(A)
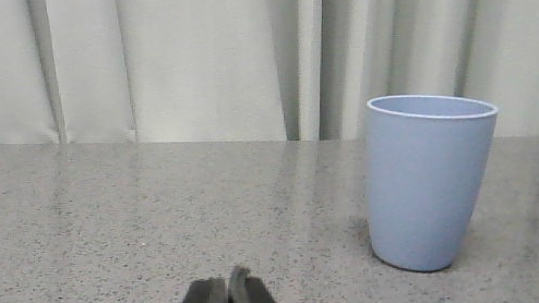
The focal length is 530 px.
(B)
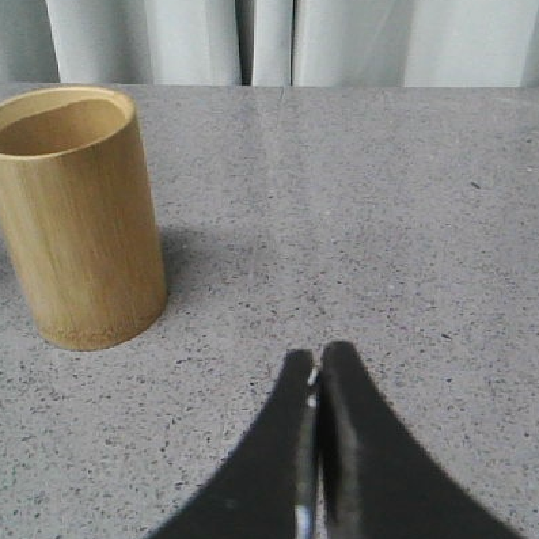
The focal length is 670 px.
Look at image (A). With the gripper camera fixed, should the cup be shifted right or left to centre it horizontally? Left
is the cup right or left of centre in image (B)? Left
